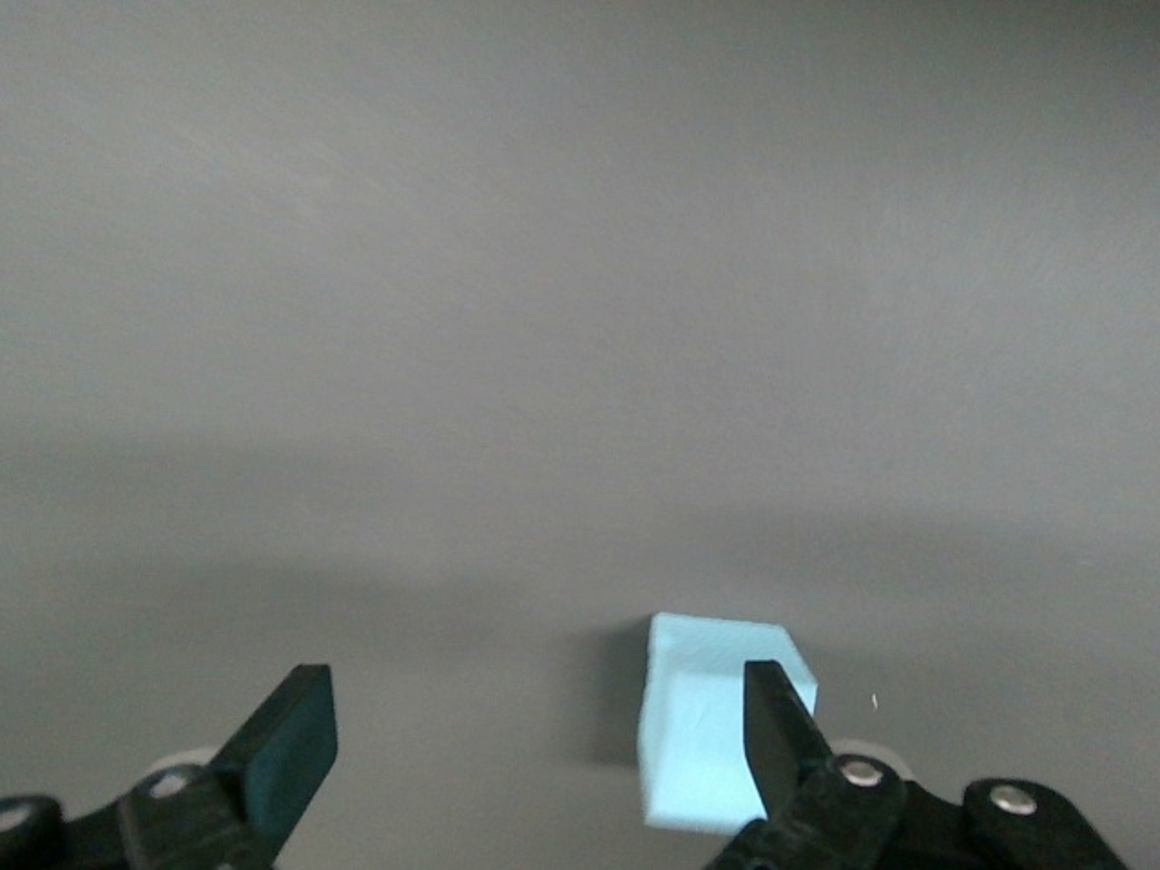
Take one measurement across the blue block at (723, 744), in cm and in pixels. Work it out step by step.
Physical size: about 8.7 cm
Edge pixels: (714, 831), (737, 622)
Size in the image = sqrt((737 - 714)^2 + (831 - 622)^2) = 210 px
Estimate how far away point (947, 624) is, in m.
0.321
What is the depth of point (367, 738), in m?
0.336
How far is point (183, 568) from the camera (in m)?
0.326
